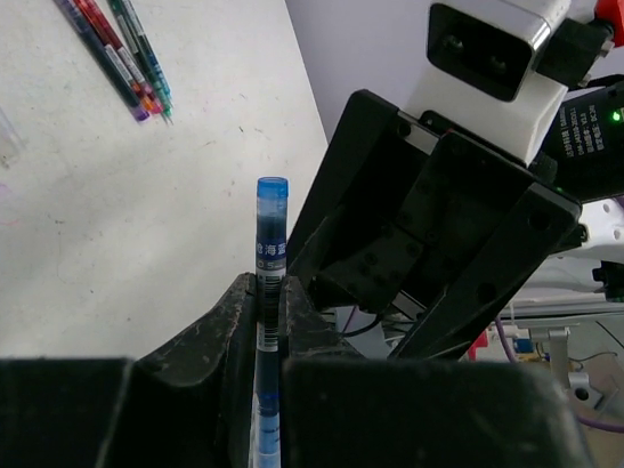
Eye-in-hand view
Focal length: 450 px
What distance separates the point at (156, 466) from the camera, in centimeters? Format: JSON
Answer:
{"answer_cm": 4.5}
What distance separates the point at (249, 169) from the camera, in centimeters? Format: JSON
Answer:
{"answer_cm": 51.9}
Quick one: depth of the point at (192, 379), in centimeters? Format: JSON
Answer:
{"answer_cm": 6.6}
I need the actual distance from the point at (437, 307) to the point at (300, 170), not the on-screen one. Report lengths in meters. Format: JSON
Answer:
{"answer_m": 0.497}
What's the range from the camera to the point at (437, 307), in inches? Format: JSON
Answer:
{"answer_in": 7.1}
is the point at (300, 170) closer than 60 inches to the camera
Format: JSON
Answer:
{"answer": true}
